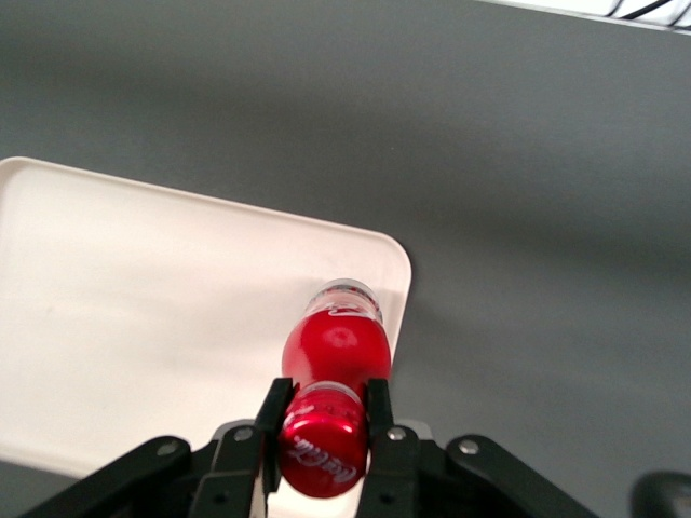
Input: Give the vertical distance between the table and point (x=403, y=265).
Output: 0.0 centimetres
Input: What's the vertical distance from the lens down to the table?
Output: 34.8 centimetres
